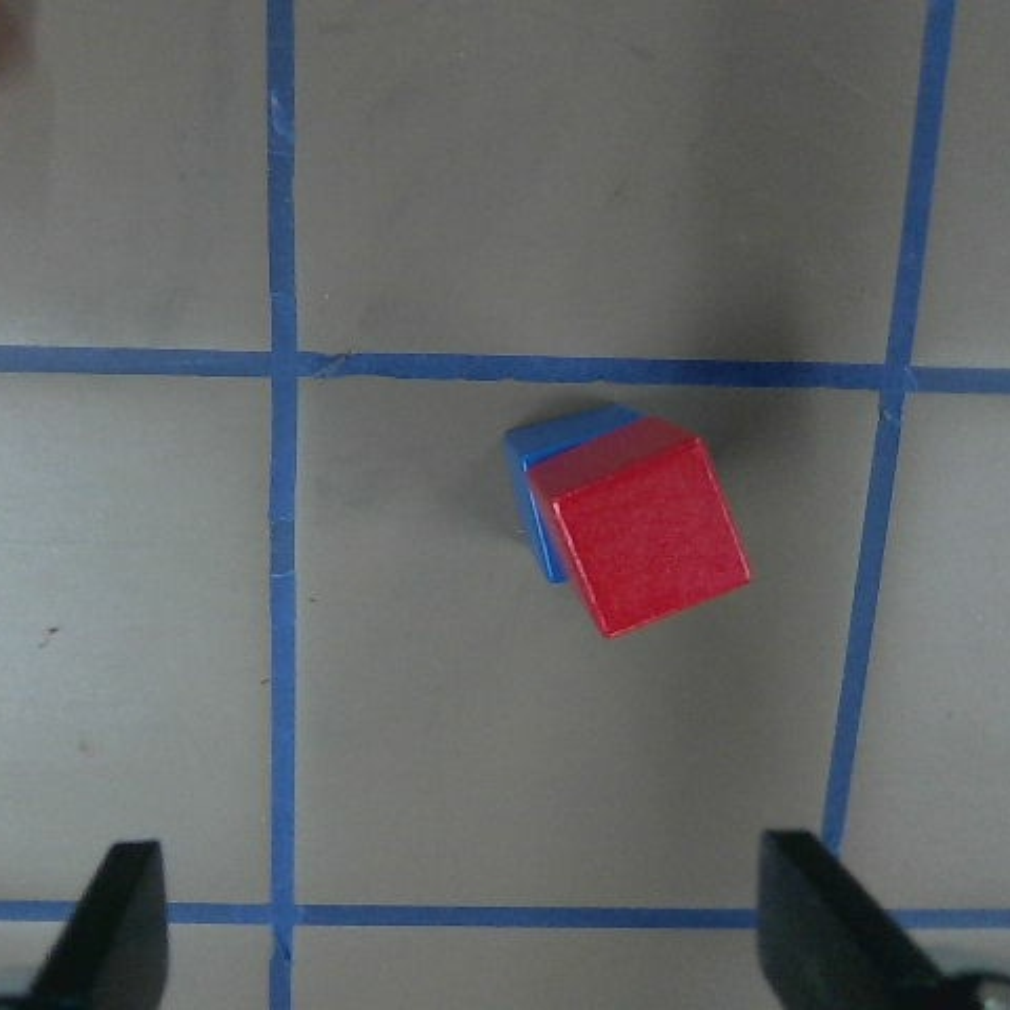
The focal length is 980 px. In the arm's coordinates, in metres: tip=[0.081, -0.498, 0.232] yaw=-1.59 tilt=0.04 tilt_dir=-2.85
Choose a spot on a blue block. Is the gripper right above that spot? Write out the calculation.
Blue block: pixel (550, 447)
Where the gripper would land: (405, 559)
Offset right in the picture ≈ 0.049 m
Offset up in the picture ≈ 0.049 m
Picture right, in the arm's axes = (cos(yaw), sin(yaw)) = (cos(-1.59), sin(-1.59)) = (-0.019, -1.000)
Picture up, in the arm's axes = (-sin(yaw), cos(yaw)) = (1.000, -0.019)
Move = offset right * picture right + offset up * picture up = 0.049 * (-0.019, -1.000) + 0.049 * (1.000, -0.019) = (0.048, -0.050) m
Goal = tip + move = (0.081, -0.498) + (0.048, -0.050) = (0.129, -0.548) m
Distance to move = sqrt(0.048^2 + (-0.050)^2) = 0.069 m
Lined up (within 0.02 m)? 0.069 >= 0.02, so no
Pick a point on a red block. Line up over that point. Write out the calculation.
Red block: pixel (649, 527)
Where the gripper would land: (405, 559)
Offset right in the picture ≈ 0.070 m
Offset up in the picture ≈ 0.029 m
Picture right, in the arm's axes = (cos(yaw), sin(yaw)) = (cos(-1.59), sin(-1.59)) = (-0.019, -1.000)
Picture up, in the arm's axes = (-sin(yaw), cos(yaw)) = (1.000, -0.019)
Move = offset right * picture right + offset up * picture up = 0.070 * (-0.019, -1.000) + 0.029 * (1.000, -0.019) = (0.028, -0.071) m
Goal = tip + move = (0.081, -0.498) + (0.028, -0.071) = (0.109, -0.569) m
Distance to move = sqrt(0.028^2 + (-0.071)^2) = 0.076 m
Lined up to begin with (within 0.02 m)? 0.076 >= 0.02, so no
